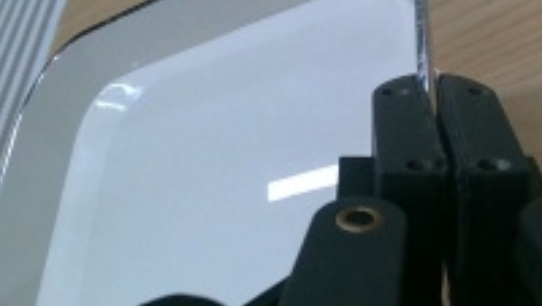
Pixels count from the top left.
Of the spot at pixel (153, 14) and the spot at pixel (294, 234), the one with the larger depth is the spot at pixel (153, 14).
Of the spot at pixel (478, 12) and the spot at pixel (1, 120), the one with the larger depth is the spot at pixel (1, 120).
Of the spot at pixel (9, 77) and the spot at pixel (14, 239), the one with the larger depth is the spot at pixel (9, 77).
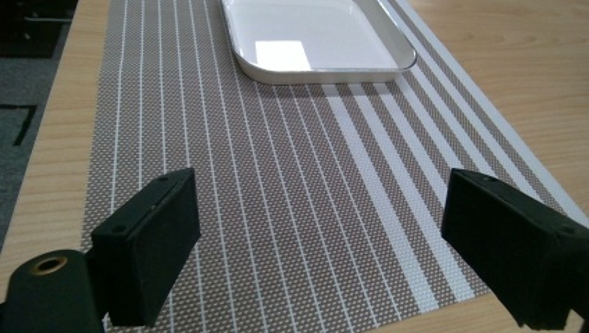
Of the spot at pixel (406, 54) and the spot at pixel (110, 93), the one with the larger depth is the spot at pixel (406, 54).
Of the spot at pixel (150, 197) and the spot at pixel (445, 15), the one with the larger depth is the spot at pixel (445, 15).
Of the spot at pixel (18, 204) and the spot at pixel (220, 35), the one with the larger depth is the spot at pixel (220, 35).
